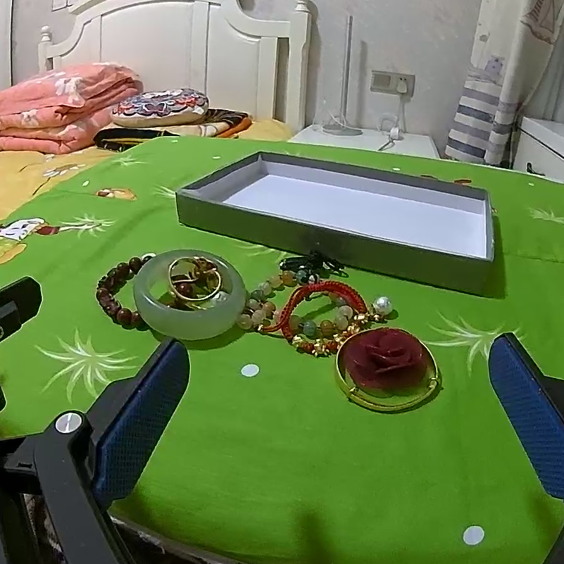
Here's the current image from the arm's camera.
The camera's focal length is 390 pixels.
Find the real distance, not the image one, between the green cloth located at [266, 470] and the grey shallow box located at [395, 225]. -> Close to 28.1 centimetres.
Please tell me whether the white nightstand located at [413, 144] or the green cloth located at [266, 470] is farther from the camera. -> The white nightstand, I'd say.
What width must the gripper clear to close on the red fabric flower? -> Looks like 4.8 centimetres.
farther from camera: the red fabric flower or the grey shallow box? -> It would be the grey shallow box.
